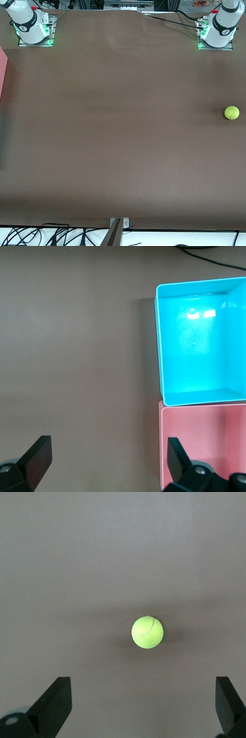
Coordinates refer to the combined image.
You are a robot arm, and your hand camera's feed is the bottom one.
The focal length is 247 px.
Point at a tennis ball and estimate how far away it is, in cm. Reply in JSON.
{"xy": [147, 632], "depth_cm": 51.0}
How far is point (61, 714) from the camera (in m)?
0.142
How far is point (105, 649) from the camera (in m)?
0.576
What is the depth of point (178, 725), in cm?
60.7
